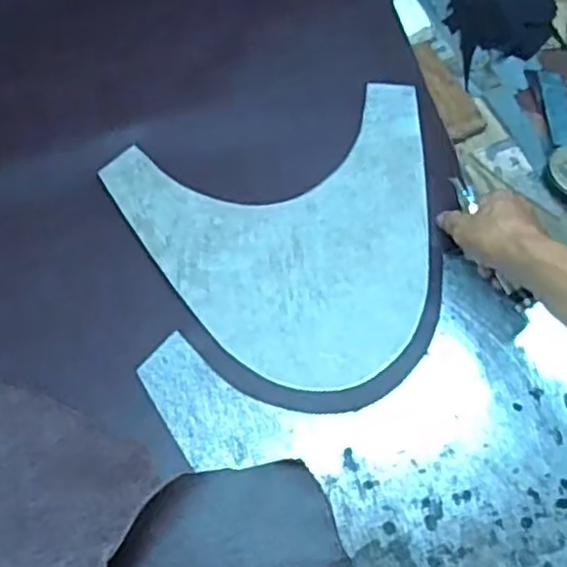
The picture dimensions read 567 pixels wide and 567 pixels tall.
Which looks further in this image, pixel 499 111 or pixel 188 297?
pixel 499 111

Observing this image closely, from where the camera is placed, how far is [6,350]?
643mm

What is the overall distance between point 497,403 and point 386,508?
5.21 inches

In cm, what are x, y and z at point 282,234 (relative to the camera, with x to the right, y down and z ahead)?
(-0.1, -4.9, 70.3)

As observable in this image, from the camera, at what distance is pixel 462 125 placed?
2.542 feet

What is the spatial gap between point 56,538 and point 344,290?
31.5 centimetres

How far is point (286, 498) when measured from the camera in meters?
0.586

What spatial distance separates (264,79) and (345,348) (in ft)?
1.098

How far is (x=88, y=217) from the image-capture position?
2.330 ft

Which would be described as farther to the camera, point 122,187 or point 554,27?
point 554,27

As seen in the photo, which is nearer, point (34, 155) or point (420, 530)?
point (420, 530)

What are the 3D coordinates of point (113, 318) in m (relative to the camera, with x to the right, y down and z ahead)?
(-0.157, 0.032, 0.661)

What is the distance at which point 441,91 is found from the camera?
2.628 feet

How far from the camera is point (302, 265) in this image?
0.686 m

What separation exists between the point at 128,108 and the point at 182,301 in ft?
0.800

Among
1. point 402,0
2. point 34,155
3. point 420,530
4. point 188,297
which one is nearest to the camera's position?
point 420,530

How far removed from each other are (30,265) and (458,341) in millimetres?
407

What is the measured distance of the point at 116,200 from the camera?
0.721m

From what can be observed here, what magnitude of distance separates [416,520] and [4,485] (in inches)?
13.01

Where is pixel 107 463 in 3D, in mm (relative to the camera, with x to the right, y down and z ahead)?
(-145, 147, 599)

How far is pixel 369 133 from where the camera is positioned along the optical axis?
750 mm

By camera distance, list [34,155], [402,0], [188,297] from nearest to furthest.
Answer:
[188,297] → [34,155] → [402,0]

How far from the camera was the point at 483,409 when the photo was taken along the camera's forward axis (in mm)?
615
